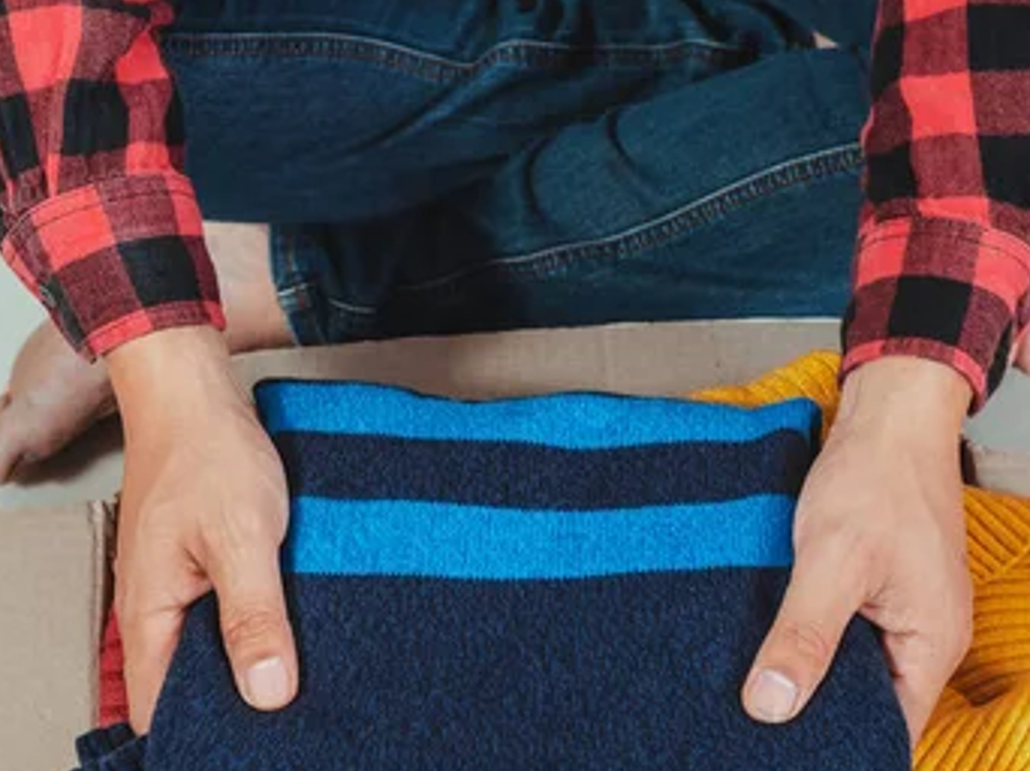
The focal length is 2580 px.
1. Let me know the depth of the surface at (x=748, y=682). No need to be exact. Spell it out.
Thirty-nine inches.
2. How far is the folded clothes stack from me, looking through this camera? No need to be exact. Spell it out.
Thirty-nine inches.
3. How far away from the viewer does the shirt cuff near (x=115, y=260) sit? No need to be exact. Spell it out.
Forty-two inches.
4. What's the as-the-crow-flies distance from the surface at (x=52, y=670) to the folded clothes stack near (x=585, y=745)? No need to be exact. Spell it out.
Twelve inches.
